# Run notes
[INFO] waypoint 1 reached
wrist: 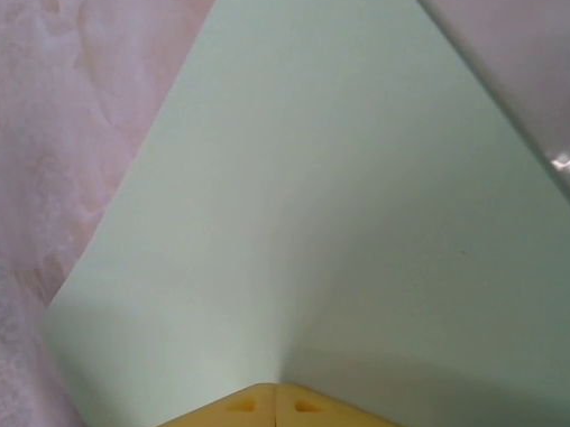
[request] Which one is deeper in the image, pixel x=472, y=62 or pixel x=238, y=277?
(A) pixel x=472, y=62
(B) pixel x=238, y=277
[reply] (B) pixel x=238, y=277
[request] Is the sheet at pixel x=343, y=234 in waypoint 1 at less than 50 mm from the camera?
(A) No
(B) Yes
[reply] (A) No
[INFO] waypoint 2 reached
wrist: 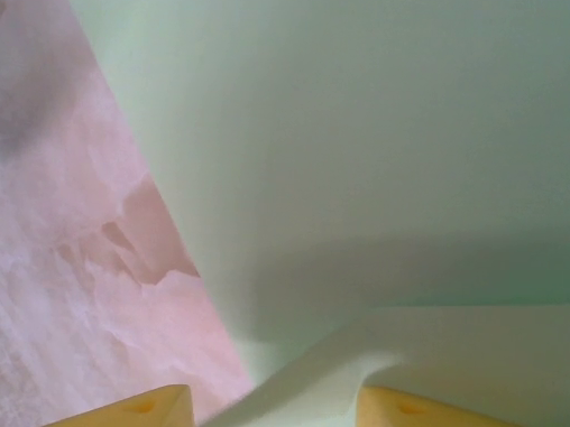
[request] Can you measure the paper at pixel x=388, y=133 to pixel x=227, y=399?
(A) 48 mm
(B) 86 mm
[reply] (B) 86 mm
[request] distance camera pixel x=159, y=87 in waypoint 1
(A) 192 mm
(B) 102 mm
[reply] (B) 102 mm
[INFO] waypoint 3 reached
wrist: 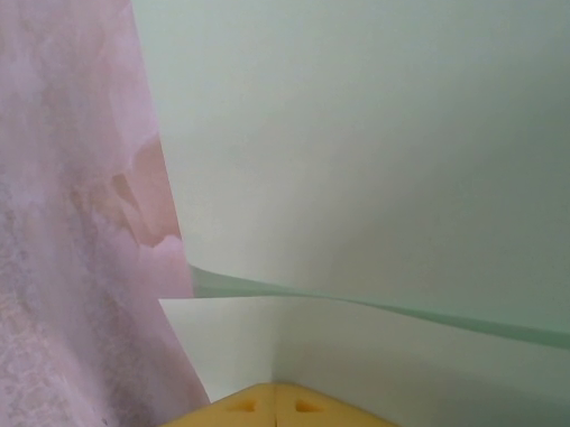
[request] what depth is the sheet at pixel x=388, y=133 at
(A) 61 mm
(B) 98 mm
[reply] (A) 61 mm
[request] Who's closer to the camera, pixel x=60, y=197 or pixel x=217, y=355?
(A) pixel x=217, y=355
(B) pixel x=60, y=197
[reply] (A) pixel x=217, y=355
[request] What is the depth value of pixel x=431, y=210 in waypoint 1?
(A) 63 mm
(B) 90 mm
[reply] (A) 63 mm
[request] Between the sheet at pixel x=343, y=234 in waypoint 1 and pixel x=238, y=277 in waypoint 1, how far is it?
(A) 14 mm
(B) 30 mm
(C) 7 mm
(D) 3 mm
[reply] (B) 30 mm
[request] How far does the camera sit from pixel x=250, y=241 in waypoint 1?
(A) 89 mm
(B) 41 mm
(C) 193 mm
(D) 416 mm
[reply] (A) 89 mm
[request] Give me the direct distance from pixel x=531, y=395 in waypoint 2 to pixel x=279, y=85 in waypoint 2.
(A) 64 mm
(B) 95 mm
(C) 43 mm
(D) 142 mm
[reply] (A) 64 mm
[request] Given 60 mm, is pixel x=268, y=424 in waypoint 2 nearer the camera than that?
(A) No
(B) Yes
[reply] (A) No
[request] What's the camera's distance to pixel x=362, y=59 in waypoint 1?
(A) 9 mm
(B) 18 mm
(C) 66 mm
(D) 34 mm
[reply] (C) 66 mm
